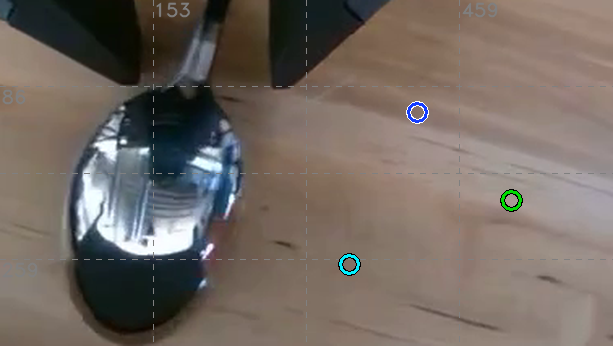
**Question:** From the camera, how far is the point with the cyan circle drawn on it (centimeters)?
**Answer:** 11.2 cm

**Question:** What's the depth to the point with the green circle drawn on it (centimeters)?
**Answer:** 11.7 cm

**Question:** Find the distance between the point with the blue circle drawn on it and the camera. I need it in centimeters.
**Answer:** 11.4 cm

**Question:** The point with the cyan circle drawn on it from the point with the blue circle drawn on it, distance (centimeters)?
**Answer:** 3.5 cm

